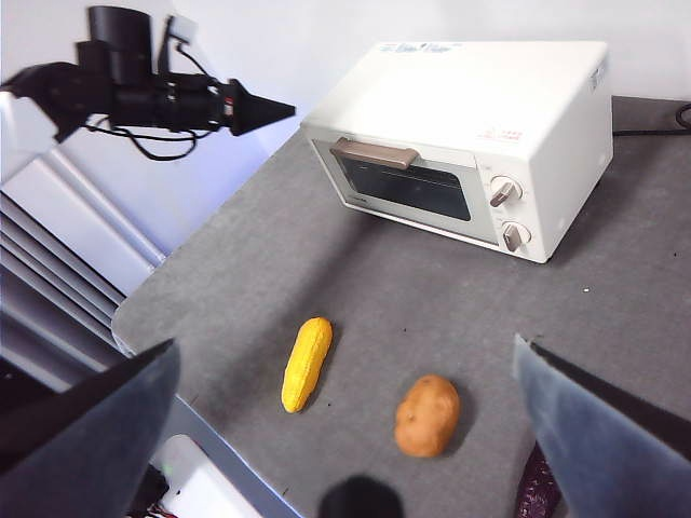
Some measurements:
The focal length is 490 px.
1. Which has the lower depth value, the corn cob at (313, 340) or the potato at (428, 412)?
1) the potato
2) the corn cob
1
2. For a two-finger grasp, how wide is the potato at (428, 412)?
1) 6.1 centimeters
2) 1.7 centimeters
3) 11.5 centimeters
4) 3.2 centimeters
1
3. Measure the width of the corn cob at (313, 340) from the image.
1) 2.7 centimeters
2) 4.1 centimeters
2
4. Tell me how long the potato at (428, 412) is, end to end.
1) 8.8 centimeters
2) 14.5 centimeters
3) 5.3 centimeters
1
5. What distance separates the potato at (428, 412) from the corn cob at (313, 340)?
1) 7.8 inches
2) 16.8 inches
1
